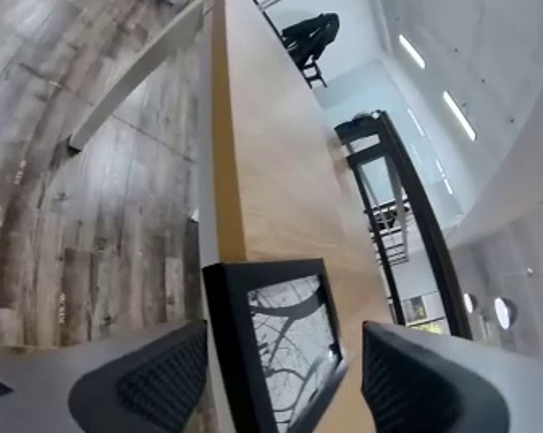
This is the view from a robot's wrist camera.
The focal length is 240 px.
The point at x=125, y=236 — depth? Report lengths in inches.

Roughly 34.5 in from the viewpoint.

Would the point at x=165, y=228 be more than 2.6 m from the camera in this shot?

No

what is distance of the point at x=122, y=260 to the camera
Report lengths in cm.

Close to 83.3 cm.

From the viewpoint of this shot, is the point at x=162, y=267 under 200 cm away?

Yes

